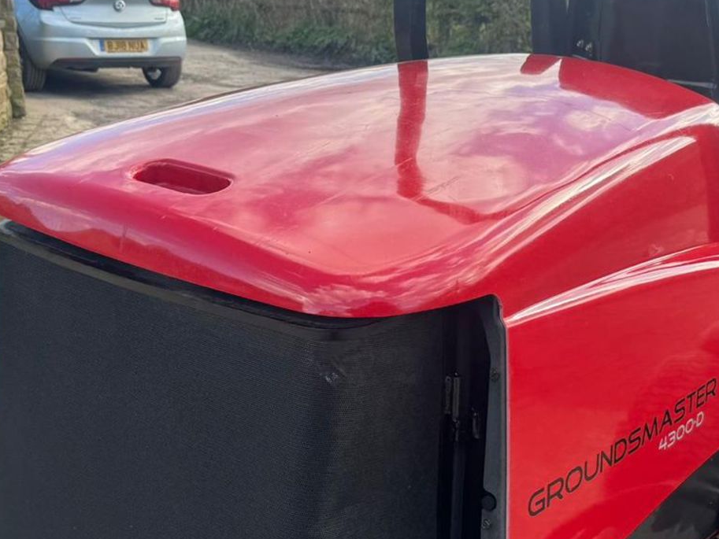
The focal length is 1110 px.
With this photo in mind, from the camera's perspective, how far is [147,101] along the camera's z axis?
12.5m

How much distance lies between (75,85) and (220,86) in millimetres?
1939

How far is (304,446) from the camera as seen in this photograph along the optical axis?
1.51 m

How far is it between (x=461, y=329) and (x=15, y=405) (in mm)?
854

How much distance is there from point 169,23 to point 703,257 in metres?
11.2

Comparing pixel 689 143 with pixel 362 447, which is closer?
pixel 362 447

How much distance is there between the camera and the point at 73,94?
12.8 metres

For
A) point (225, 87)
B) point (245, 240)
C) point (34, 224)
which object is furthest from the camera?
point (225, 87)

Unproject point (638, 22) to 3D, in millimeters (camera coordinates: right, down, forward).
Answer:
(702, -621, 2824)

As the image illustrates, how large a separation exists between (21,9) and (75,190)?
11.3 metres

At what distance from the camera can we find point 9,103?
10.7 meters

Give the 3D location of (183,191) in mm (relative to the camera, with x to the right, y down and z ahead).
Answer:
(-262, -115, 1671)

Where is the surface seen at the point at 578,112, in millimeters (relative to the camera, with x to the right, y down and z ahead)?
(400, -285, 2039)

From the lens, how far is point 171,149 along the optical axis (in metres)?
1.83

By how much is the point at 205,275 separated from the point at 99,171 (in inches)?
14.4

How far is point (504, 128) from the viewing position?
193 cm

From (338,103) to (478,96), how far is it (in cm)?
27

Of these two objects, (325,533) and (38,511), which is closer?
(325,533)

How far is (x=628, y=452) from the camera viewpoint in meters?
1.89

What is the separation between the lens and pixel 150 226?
1603 mm

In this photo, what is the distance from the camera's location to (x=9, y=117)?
35.0 ft

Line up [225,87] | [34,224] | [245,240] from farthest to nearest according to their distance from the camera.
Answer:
1. [225,87]
2. [34,224]
3. [245,240]

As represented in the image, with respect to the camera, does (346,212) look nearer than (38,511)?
Yes
